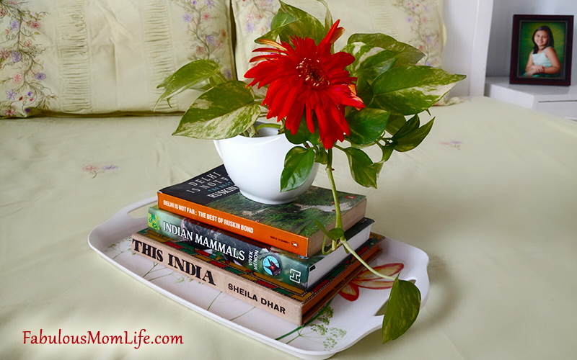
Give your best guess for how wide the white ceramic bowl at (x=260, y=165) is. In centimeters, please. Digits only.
10.8
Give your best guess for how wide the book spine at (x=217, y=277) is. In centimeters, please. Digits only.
2.1
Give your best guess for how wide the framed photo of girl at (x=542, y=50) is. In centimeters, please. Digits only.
18.9
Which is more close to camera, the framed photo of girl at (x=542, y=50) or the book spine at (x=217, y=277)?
book spine
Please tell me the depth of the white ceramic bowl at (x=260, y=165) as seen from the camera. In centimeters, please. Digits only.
70.8
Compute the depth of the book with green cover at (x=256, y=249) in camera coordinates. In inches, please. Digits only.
27.1
